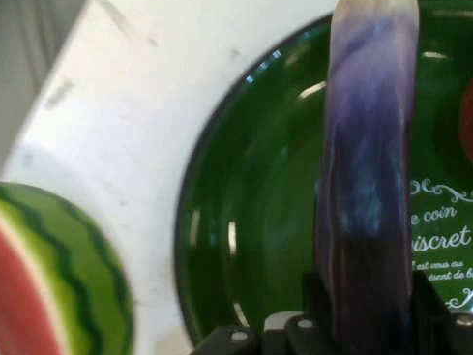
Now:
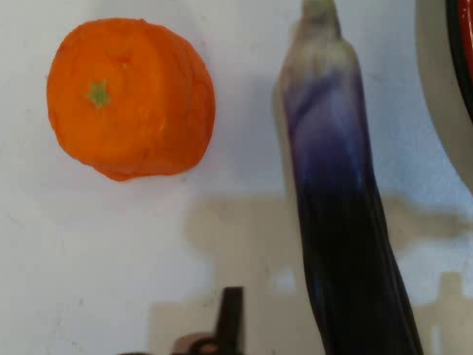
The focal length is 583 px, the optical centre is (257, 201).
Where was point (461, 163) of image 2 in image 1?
out of view
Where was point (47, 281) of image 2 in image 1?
out of view
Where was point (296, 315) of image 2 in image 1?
out of view
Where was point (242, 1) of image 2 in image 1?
out of view
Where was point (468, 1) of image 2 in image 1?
out of view
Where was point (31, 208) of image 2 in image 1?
out of view
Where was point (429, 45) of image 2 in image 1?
out of view
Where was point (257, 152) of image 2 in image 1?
out of view
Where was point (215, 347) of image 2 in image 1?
on the gripper
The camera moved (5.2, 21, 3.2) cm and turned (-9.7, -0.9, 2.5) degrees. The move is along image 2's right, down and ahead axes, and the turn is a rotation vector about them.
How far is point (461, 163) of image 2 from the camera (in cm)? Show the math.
Same point in image 1: out of view, so can't triangulate
Depth ≈ 23.9 cm
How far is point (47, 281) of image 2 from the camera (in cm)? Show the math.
Same point in image 1: out of view, so can't triangulate
Depth ≈ 27.5 cm
